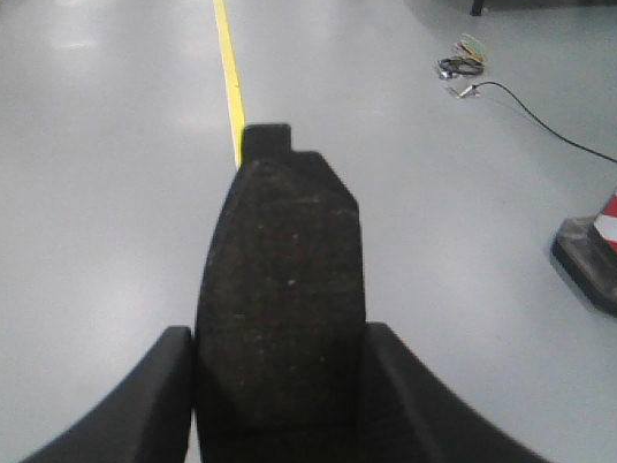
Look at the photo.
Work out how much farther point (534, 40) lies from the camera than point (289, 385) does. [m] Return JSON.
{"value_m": 2.65}
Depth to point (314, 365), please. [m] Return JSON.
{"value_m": 0.13}
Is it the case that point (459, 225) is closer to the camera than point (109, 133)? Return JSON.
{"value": true}
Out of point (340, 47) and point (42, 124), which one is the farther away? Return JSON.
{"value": "point (340, 47)"}
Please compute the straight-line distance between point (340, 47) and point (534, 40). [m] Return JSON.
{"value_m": 0.93}
